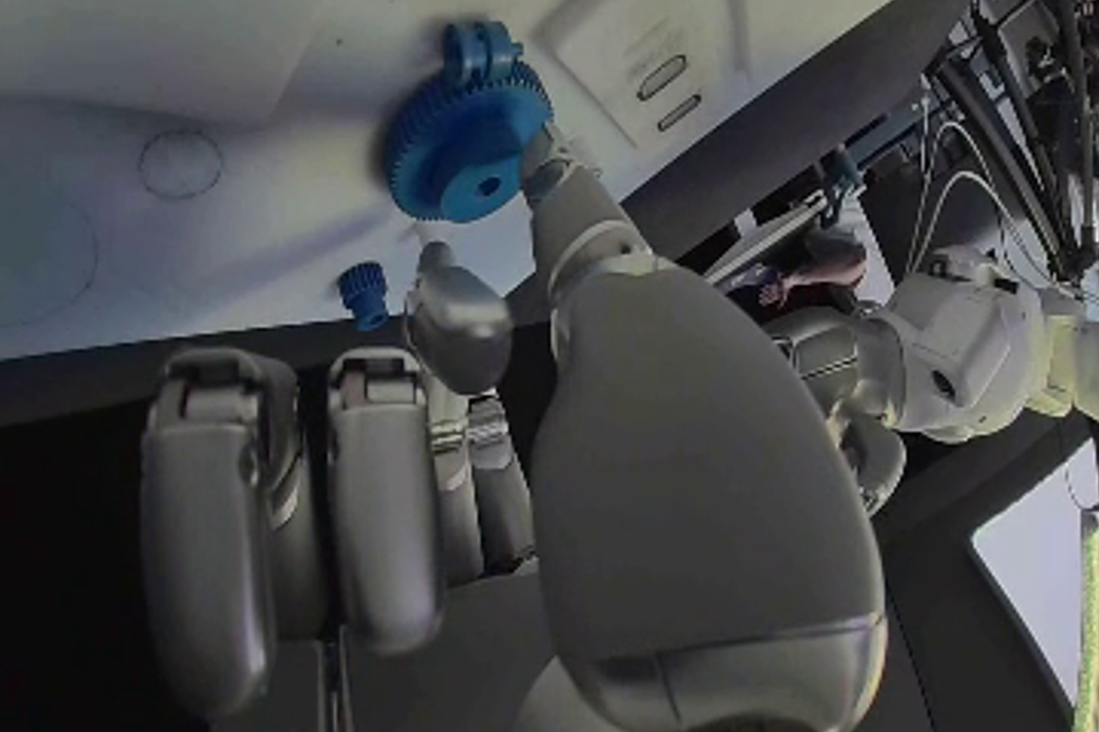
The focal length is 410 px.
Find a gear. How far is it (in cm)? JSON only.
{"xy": [460, 148], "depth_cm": 11.4}
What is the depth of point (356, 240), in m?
0.157
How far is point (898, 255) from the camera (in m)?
1.120
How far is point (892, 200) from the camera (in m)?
1.118
